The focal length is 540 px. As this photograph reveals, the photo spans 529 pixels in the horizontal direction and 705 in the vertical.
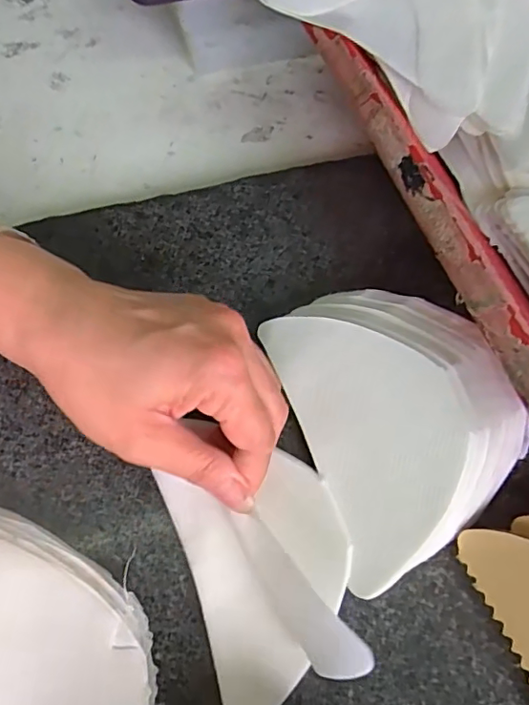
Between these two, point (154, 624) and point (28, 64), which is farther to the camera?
point (28, 64)

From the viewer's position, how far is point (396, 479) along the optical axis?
0.859 ft

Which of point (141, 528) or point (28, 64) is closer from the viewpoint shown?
point (141, 528)

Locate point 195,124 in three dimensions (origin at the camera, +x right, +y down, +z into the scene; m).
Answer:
(-0.054, -0.178, 0.423)

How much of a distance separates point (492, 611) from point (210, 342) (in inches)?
7.31

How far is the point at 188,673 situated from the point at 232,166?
33.1 cm

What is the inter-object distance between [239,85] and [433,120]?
0.17m

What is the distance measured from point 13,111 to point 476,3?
0.33 meters

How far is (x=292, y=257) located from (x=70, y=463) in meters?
0.18

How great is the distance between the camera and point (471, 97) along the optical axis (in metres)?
0.33

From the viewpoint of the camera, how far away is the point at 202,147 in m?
0.41

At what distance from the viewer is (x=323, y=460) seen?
27.3cm

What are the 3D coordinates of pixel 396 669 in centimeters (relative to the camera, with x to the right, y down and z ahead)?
(6.1, 14.5, 24.4)

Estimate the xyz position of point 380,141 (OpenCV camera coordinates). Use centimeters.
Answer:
(6.6, -12.0, 31.2)

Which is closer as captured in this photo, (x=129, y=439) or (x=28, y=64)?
(x=129, y=439)

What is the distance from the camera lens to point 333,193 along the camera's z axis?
36.6 centimetres

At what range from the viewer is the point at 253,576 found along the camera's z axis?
9.94 inches

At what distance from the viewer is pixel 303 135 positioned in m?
0.42

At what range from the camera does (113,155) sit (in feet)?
1.30

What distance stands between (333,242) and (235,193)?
0.248 feet

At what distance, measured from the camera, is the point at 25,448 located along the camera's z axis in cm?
27.6

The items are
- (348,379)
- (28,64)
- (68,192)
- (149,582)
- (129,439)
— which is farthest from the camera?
(28,64)

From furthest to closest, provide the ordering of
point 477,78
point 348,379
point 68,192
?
point 68,192 → point 477,78 → point 348,379
